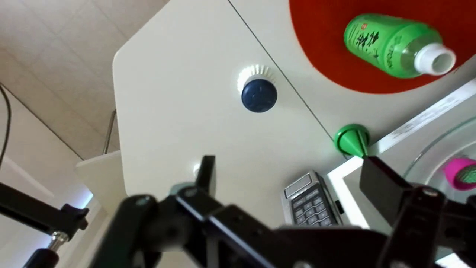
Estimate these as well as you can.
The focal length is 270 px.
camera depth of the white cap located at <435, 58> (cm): 28.5
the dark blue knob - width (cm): 5.8
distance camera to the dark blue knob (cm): 43.2
